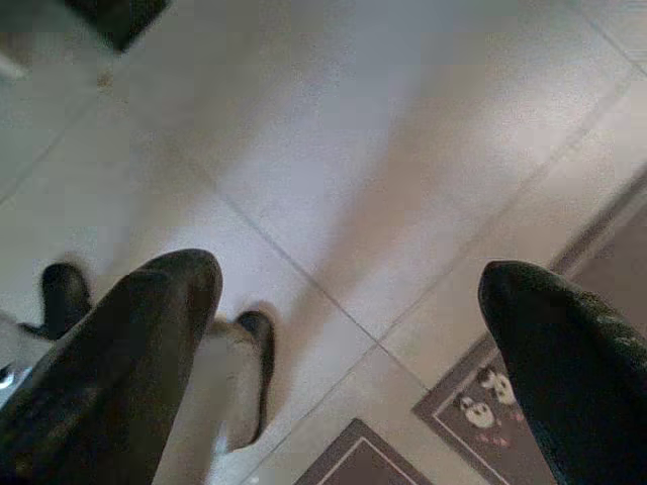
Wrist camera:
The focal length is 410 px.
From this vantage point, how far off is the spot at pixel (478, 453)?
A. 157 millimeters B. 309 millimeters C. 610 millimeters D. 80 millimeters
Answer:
C
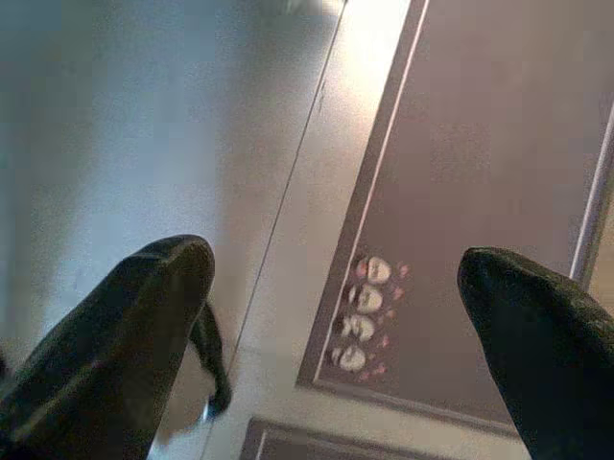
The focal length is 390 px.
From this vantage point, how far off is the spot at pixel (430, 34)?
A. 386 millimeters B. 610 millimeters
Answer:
B
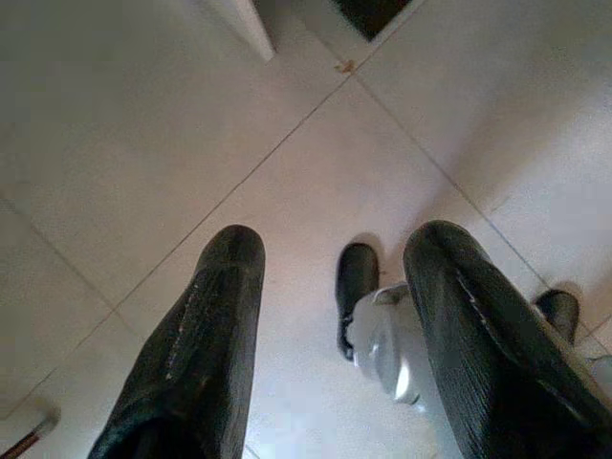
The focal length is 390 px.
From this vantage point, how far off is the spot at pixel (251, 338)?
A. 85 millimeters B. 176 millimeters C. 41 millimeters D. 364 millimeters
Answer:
A
